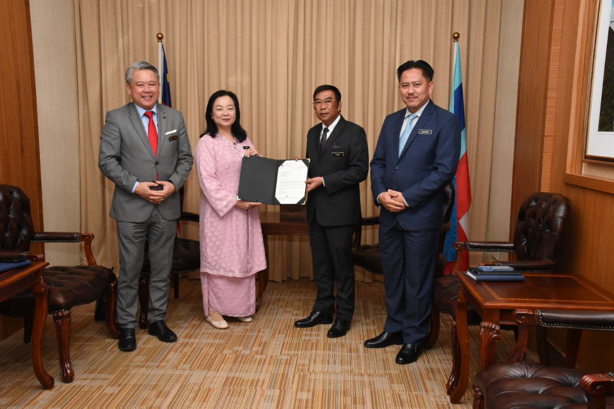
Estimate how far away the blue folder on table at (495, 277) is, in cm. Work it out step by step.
Edges: (466, 275), (524, 278)
Real size ≈ 28.2 cm
Size in the image = √((524 − 466)² + (278 − 275)²) = 58 px
Focal length ≈ 500 px
Depth = focal length × real size / size in the image = 500 × 28.2 / 58 = 243.1 cm
